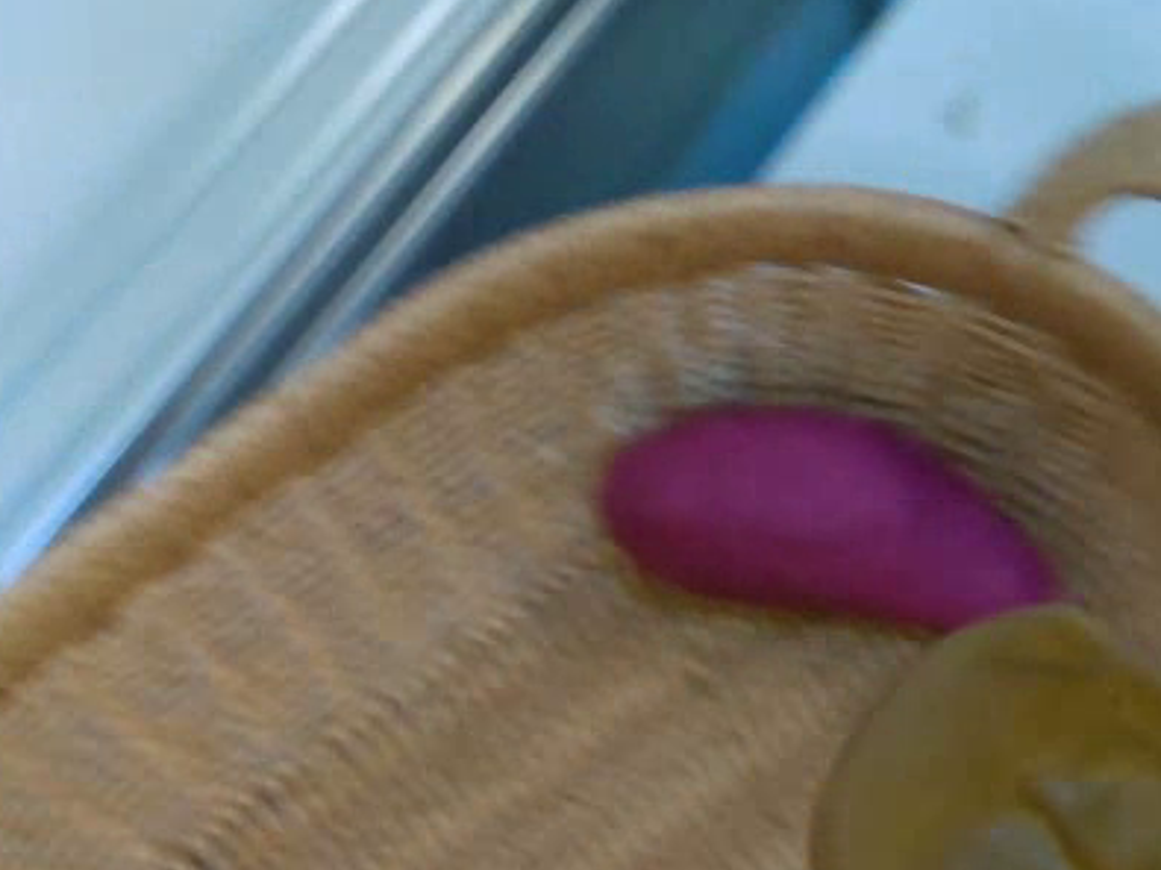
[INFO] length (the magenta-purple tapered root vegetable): 3.9 inches.
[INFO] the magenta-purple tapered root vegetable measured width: 1.8 inches.
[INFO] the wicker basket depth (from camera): 17.6 inches.
